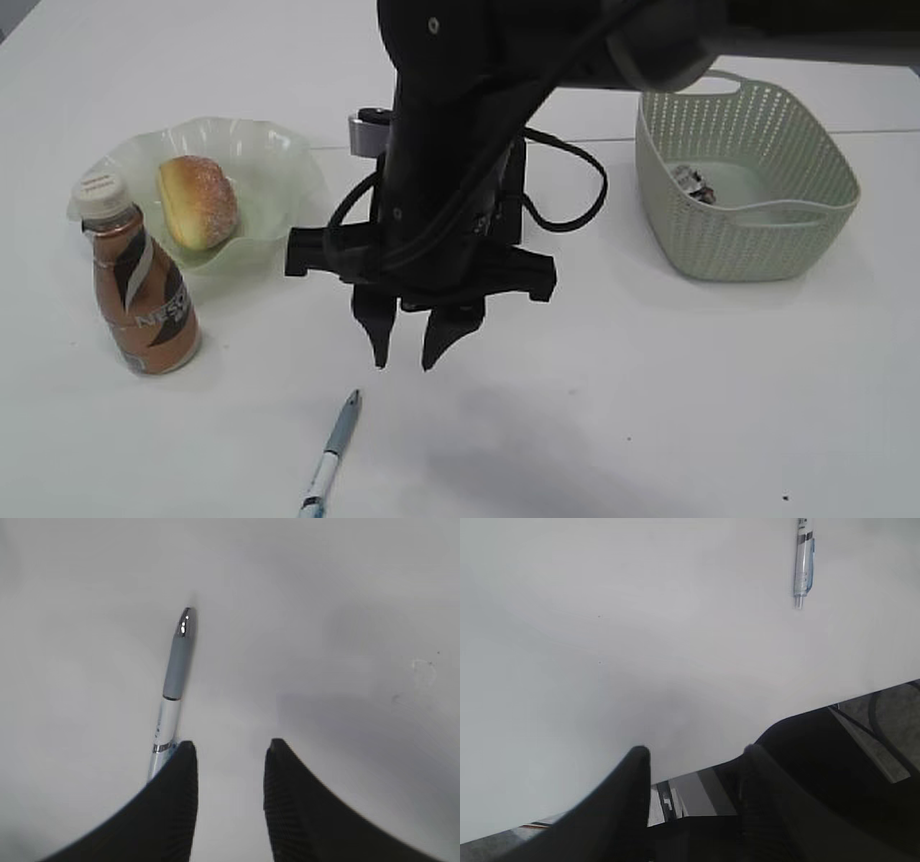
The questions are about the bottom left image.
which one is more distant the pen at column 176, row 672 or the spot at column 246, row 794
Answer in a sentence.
It would be the spot at column 246, row 794.
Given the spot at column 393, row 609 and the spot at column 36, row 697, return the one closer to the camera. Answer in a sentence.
The nearer one is the spot at column 393, row 609.
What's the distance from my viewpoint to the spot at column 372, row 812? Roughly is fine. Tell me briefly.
22 cm or so.
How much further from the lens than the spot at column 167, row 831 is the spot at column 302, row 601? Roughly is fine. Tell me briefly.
By about 12 cm.
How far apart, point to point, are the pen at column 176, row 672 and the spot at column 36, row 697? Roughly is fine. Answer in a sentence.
It's about 11 cm.
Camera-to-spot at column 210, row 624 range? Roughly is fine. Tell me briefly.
About 20 cm.
